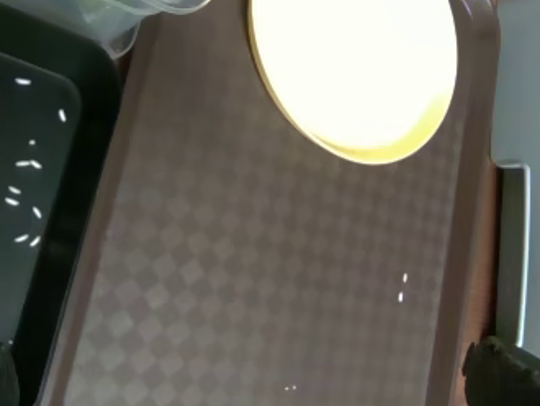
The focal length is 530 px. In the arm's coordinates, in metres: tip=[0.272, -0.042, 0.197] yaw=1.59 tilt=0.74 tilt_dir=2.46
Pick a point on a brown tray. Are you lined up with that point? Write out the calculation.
Brown tray: at (246, 357)
Spot straight below the gripper: (33, 274)
Error right in the image ≈ 0.127 m
Error up in the image ≈ -0.055 m
Image right, in the arm's axes = (cos(yaw), sin(yaw)) = (cos(1.59), sin(1.59)) = (-0.019, 1.000)
Image up, in the arm's axes = (-sin(yaw), cos(yaw)) = (-1.000, -0.019)
Move = error right * image right + error up * image up = 0.127 * (-0.019, 1.000) + (-0.055) * (-1.000, -0.019) = (0.053, 0.128) m
New position = tip + move = (0.272, -0.042) + (0.053, 0.128) = (0.325, 0.086) m
Distance to move = sqrt(0.053^2 + 0.128^2) = 0.139 m
Lined up (within 0.02 m)? 0.139 >= 0.02, so no
